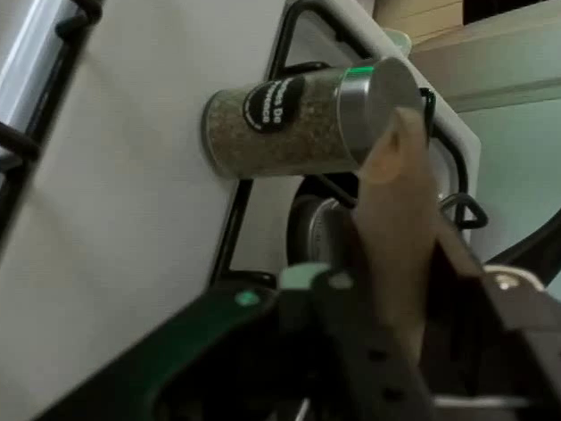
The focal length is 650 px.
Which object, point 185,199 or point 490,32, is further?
point 490,32

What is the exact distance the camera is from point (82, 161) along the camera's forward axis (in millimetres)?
247

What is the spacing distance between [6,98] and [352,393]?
200 mm

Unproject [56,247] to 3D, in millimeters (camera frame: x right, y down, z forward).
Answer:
(-82, 13, 238)

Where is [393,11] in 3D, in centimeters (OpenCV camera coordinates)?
(31.7, -56.0, 182.3)

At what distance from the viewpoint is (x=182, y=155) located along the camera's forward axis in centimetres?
28.6

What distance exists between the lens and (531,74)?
622mm

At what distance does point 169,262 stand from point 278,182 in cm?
10.3

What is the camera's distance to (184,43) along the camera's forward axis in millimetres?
289

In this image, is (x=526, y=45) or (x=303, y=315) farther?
(x=526, y=45)

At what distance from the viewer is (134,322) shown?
0.865ft

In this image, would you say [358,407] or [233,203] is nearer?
[358,407]

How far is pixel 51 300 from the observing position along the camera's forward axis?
23.6 cm

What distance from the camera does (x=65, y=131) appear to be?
24.3 cm

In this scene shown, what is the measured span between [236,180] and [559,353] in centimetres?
22.4

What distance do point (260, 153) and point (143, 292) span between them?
0.246 ft

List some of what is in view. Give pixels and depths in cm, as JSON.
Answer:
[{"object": "silver lid", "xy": [370, 108], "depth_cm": 24.0}, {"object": "pale wooden utensil", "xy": [395, 217], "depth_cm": 14.8}]

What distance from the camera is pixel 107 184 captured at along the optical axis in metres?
0.26
